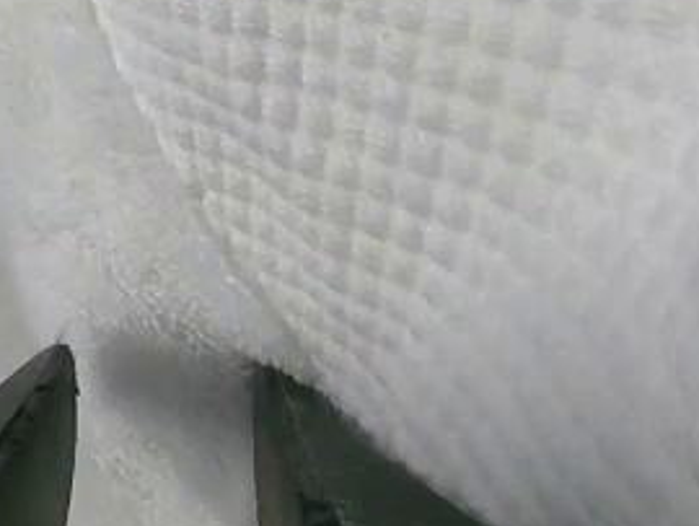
Which one is more in the foreground, the spot at (371, 22) or the spot at (27, 436)? Tell me briefly.
=> The spot at (371, 22), I think.
Which is farther out, the spot at (229, 9) or the spot at (625, 3)? Tell me briefly.
=> I'd go with the spot at (229, 9).
Estimate depth: the spot at (513, 314). Report lengths in inches. Tell me briefly.
=> The camera is 3.6 inches from the spot at (513, 314).
distance from camera to the spot at (327, 50) in inches? Tell me briefly.
=> Roughly 3.7 inches from the viewpoint.
What distance separates the spot at (229, 9) from the spot at (565, 501) in inches? Tell me briefly.
=> Somewhere around 2.2 inches.
Please tell me the depth of the spot at (565, 501) as seen from the camera. Report lengths in inches. Tell me briefly.
=> That's 3.8 inches.
